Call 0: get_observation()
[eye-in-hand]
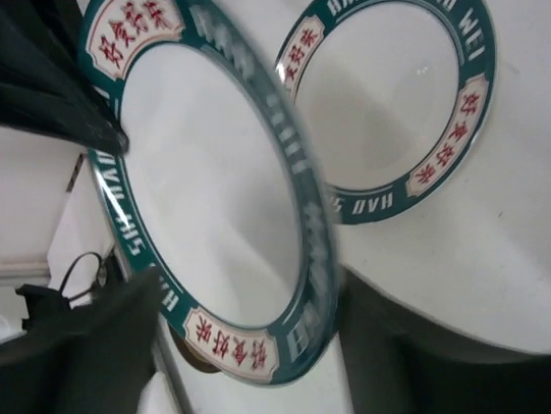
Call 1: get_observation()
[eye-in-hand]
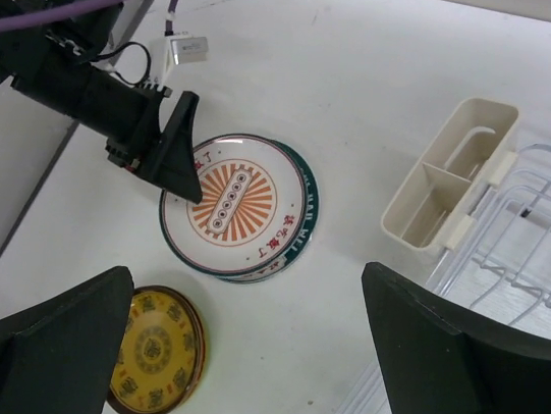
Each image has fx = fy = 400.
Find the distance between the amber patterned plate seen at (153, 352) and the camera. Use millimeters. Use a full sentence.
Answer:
The estimated depth of the amber patterned plate seen at (153, 352) from the camera is 460 millimetres.
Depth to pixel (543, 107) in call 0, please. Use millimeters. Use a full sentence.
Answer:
The range from the camera to pixel (543, 107) in call 0 is 215 millimetres.
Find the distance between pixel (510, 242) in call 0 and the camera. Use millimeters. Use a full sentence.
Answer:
The z-distance from the camera to pixel (510, 242) in call 0 is 222 millimetres.
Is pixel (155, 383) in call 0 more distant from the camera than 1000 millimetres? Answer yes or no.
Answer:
no
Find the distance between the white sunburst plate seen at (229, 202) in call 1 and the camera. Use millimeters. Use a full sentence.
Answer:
The distance between the lens and the white sunburst plate seen at (229, 202) in call 1 is 505 millimetres.
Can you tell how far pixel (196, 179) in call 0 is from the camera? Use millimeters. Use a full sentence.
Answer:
Measured from the camera, pixel (196, 179) in call 0 is 188 millimetres away.
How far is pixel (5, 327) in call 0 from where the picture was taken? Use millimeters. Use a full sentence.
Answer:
The scene depth at pixel (5, 327) in call 0 is 422 millimetres.
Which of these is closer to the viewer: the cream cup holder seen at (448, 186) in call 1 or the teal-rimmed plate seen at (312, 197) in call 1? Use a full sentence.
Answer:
Of the cream cup holder seen at (448, 186) in call 1 and the teal-rimmed plate seen at (312, 197) in call 1, the shallower in depth is the cream cup holder.
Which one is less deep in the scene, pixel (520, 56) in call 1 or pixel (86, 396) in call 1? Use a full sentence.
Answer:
The nearer to the camera, of pixel (520, 56) in call 1 and pixel (86, 396) in call 1, is pixel (86, 396) in call 1.
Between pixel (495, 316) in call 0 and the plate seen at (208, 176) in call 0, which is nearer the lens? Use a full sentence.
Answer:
Measured from the camera, the closer of the plate seen at (208, 176) in call 0 and pixel (495, 316) in call 0 is the plate seen at (208, 176) in call 0.
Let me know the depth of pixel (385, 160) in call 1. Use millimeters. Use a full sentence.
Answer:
Pixel (385, 160) in call 1 lies at roughly 458 millimetres from the camera.
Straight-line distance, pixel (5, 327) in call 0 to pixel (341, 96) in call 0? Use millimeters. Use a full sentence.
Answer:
distance from pixel (5, 327) in call 0 to pixel (341, 96) in call 0 is roughly 422 millimetres
